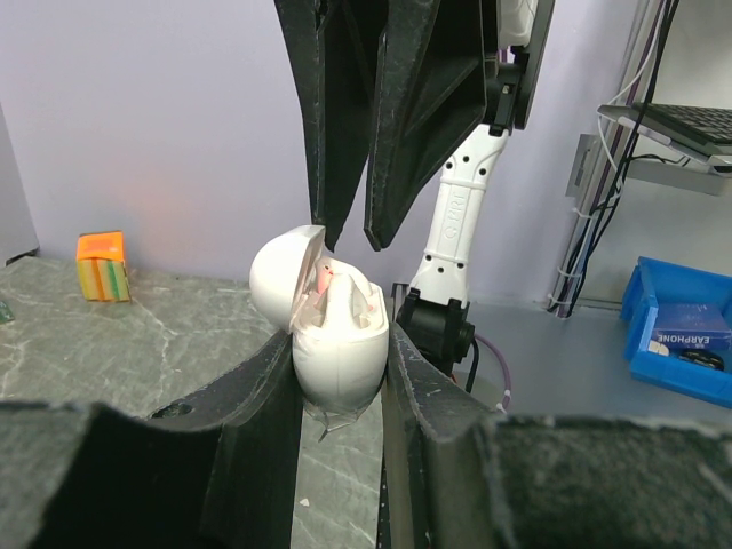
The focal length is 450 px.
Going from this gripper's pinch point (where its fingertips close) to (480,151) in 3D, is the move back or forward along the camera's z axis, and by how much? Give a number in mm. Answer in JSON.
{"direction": "forward", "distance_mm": 306}

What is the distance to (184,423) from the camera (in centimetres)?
6.6

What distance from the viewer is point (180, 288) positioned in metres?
0.782

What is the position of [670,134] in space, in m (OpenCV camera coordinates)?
(0.361, -0.168, 0.521)

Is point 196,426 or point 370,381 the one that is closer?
point 196,426

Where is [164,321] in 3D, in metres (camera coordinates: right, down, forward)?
(-0.310, 0.069, 0.690)

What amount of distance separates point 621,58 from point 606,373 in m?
0.460

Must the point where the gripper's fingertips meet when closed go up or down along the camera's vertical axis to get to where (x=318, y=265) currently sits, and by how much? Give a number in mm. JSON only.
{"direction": "up", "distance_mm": 21}

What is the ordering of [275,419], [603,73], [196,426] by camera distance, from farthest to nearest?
1. [603,73]
2. [275,419]
3. [196,426]

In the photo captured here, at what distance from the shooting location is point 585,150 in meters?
0.700

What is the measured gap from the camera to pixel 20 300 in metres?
0.709

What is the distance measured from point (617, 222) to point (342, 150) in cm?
74.7

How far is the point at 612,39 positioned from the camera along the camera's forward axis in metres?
0.635

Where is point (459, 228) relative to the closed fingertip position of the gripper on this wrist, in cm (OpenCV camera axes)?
(10.7, -7.0, 32.7)

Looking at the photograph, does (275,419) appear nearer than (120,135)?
Yes

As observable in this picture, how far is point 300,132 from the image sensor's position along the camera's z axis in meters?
0.734

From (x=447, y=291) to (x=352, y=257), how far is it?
1.213ft

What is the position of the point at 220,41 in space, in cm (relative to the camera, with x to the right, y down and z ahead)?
(-22.2, -36.3, 68.4)

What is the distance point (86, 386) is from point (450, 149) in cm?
56.9

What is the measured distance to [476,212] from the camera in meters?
0.475

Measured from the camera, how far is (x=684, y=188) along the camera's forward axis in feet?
2.164

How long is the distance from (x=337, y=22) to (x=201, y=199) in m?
0.718

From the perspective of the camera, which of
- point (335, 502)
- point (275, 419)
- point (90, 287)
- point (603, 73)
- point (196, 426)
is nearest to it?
point (196, 426)

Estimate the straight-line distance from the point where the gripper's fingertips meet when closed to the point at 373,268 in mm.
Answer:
698

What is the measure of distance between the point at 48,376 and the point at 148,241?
1.156ft

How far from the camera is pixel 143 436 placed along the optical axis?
0.041 m

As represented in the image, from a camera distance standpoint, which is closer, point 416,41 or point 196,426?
point 196,426
